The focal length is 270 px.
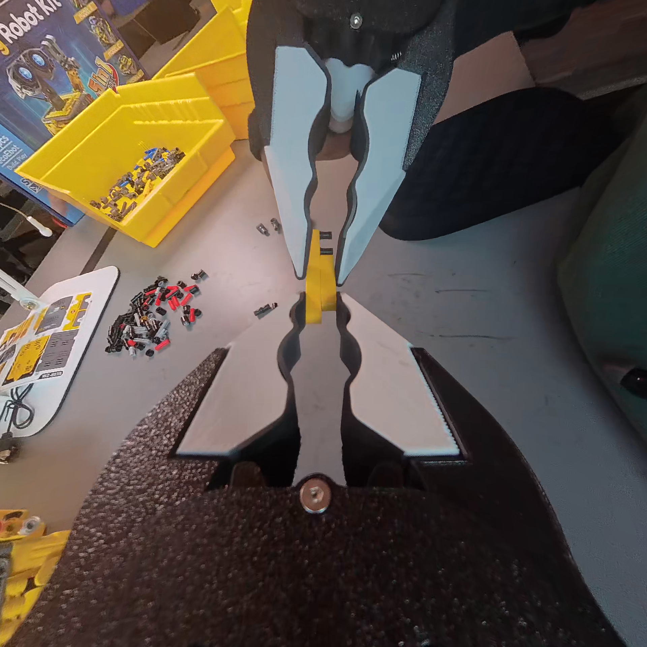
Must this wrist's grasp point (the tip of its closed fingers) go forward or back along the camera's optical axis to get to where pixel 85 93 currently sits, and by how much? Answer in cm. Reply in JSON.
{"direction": "forward", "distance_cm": 31.6}

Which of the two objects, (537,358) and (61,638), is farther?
(537,358)

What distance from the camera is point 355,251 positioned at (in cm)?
14.3

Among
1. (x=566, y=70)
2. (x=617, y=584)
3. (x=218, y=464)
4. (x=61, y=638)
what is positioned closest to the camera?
(x=61, y=638)

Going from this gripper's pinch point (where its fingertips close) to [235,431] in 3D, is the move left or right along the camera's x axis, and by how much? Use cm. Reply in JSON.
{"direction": "left", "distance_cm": 2.2}

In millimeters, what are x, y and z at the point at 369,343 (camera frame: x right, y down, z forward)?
(17, 7, 99)

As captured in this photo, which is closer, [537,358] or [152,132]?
[537,358]

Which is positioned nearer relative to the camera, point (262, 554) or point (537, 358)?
point (262, 554)

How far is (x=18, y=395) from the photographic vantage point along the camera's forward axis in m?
0.309

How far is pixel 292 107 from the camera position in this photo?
0.125m

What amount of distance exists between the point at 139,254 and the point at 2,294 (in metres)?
2.906

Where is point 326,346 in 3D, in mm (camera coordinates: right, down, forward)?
(2, 19, 218)

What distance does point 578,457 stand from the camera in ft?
0.456

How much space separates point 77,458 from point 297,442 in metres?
0.224

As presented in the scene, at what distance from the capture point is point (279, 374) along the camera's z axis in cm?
8.4

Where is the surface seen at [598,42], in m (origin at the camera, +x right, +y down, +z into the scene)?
(1.255, -1.282, 1.238)

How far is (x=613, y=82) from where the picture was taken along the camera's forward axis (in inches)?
43.52

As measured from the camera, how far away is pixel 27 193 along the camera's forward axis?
0.458m

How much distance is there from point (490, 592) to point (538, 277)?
0.203 m

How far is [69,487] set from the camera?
0.238 meters

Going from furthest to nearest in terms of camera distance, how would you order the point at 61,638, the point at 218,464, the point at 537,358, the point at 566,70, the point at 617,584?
the point at 566,70 → the point at 537,358 → the point at 617,584 → the point at 218,464 → the point at 61,638

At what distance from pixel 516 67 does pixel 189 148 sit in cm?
47.6

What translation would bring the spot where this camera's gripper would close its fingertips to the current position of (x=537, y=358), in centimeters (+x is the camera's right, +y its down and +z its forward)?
(13.0, 3.6, 1.2)

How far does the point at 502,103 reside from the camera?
0.245 metres

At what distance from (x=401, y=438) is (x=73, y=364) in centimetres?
39.2

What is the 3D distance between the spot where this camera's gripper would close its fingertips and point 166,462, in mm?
108

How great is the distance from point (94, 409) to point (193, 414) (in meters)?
0.288
